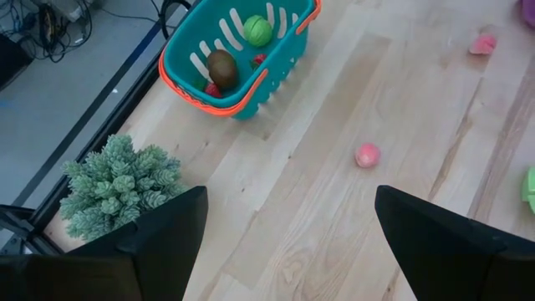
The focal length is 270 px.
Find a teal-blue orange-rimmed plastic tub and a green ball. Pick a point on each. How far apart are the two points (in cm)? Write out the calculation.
Teal-blue orange-rimmed plastic tub: pixel (209, 32), depth ≈ 43.9 cm
Green ball: pixel (257, 26), depth ≈ 44.9 cm
Gap across the image ≈ 7.8 cm
Depth gap = 44.9 - 43.9 = 1.0 cm
Straight-line distance = √(gap across the image² + depth gap²) = √(7.8² + 1.0²) = 7.9 cm
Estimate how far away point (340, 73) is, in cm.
43.6
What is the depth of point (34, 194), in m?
1.51
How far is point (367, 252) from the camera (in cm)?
34.4
